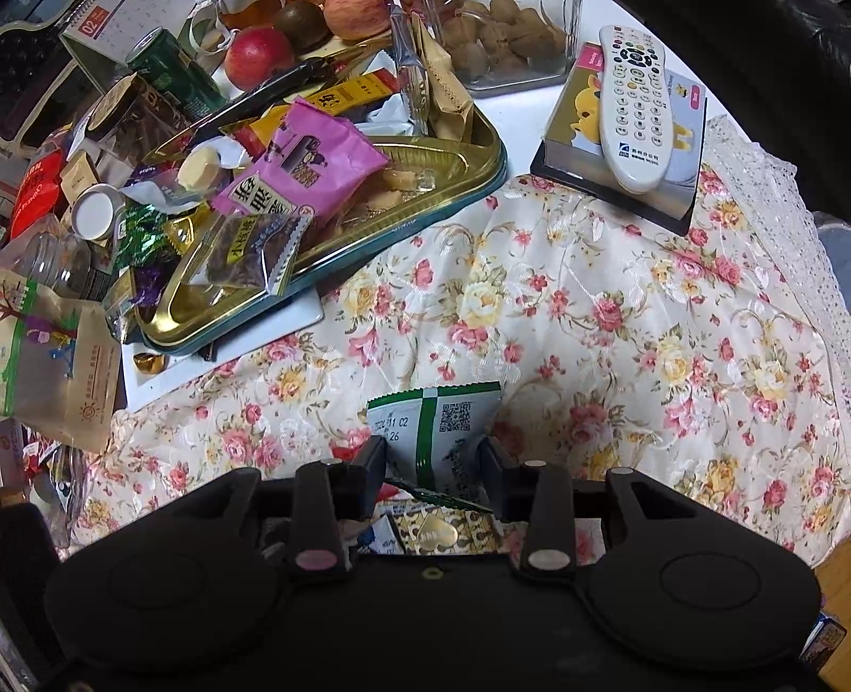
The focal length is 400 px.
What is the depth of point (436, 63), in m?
0.233
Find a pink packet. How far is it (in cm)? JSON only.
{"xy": [303, 165], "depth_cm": 22.7}
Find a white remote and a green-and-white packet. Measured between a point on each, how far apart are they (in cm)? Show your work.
White remote: at (636, 107), depth ≈ 20.0 cm
Green-and-white packet: at (436, 426), depth ≈ 13.8 cm
Difference in the image plane ≈ 22.7 cm
Depth difference = 20.0 - 13.8 = 6.2 cm
Distance = √(difference in the image plane² + depth difference²) = √(22.7² + 6.2²) = 23.5 cm
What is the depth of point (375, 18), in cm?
28.9
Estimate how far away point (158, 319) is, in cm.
23.5
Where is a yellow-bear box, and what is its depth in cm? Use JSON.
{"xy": [580, 112], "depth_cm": 23.6}
